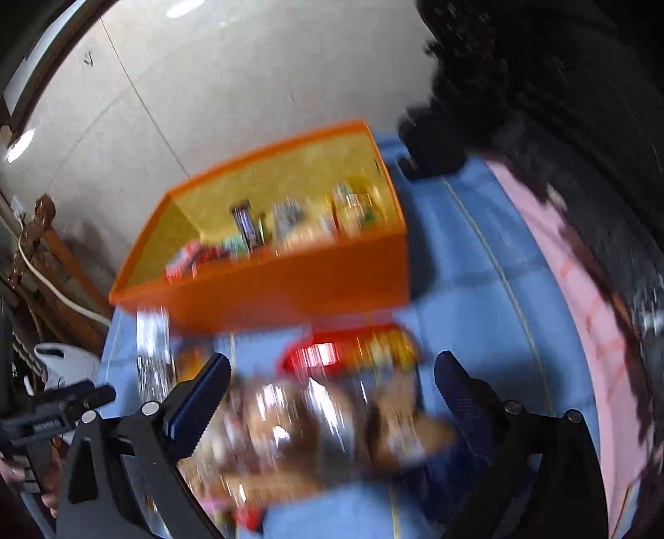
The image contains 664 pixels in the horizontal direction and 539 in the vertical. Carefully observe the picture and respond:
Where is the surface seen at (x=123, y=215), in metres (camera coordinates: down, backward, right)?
(-0.155, -0.433, -0.490)

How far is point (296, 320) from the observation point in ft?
0.817

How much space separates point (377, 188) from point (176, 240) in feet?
1.068

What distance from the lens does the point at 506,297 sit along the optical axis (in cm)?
21.9

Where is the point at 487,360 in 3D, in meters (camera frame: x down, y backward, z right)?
(0.071, -0.192, 0.139)

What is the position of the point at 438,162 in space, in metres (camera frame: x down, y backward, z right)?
(-0.174, -0.323, 0.154)

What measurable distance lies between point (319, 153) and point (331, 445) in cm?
32.7

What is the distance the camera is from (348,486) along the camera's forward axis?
0.163 metres

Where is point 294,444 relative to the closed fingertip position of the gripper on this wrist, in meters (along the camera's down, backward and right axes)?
(0.064, -0.005, -0.025)

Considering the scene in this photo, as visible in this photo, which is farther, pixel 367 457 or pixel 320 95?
pixel 320 95

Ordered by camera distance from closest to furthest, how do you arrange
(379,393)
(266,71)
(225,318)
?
(379,393) → (225,318) → (266,71)

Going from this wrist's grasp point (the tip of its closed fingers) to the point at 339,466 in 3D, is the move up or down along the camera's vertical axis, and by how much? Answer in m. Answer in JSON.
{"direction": "down", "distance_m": 0.076}

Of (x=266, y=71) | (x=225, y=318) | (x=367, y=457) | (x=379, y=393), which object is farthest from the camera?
(x=266, y=71)

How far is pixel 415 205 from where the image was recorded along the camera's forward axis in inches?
12.98

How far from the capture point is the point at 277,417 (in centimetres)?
14.5

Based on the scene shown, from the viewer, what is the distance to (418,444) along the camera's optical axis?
0.141 metres

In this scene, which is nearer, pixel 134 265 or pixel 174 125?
pixel 134 265

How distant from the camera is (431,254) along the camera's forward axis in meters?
0.276

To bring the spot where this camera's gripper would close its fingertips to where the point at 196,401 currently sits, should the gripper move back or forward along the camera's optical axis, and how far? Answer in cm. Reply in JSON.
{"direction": "back", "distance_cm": 5.6}

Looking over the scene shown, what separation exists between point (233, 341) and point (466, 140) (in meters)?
0.413

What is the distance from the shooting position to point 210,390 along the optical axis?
8.4 cm

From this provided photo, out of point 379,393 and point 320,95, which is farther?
point 320,95

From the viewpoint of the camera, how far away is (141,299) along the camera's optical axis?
213 mm

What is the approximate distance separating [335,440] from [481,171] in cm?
39.5

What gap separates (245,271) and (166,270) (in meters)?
0.242

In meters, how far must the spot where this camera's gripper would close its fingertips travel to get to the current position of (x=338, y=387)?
0.040

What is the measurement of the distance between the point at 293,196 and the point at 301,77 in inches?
7.61
